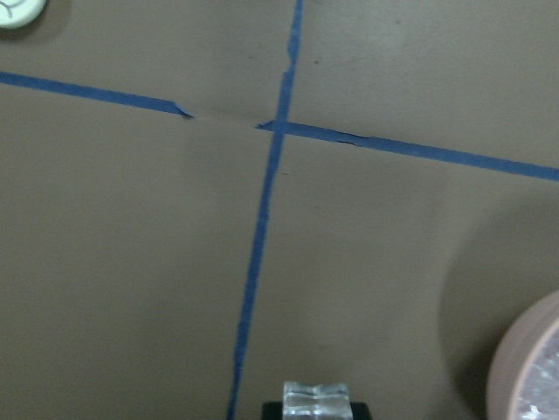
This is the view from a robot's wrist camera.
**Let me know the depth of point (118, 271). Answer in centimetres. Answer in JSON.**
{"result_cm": 34.2}

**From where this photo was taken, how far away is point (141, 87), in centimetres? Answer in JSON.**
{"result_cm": 34.3}

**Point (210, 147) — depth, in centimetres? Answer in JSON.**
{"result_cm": 33.9}

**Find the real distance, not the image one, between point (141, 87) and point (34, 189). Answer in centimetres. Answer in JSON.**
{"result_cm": 12.7}

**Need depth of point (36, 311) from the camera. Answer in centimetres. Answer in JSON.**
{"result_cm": 34.5}

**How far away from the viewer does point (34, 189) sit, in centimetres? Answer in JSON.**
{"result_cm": 34.6}

